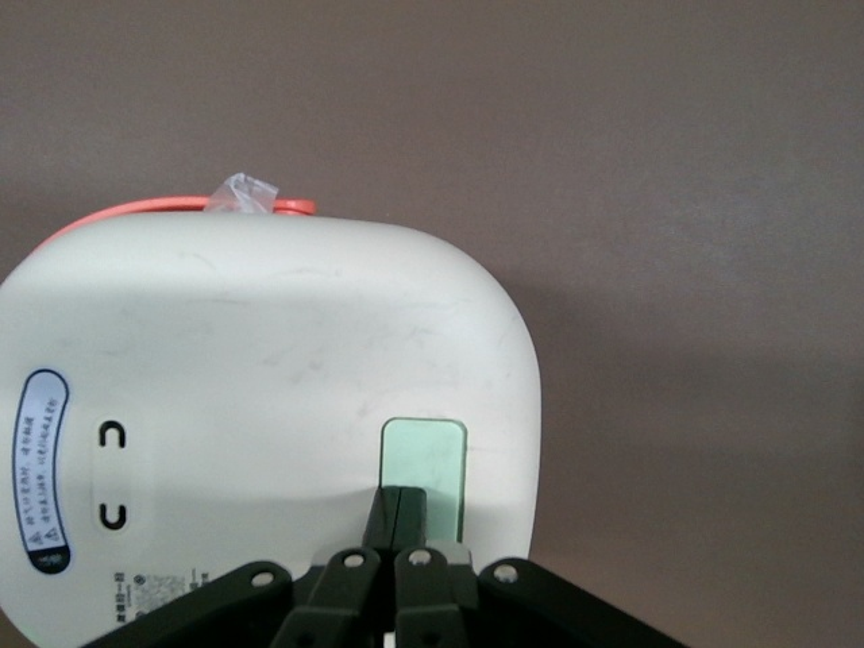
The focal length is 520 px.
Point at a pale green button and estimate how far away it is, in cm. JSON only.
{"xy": [428, 451], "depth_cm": 15.5}
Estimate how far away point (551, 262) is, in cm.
33.0
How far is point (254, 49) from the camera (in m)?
0.316
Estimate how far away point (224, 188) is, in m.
0.172
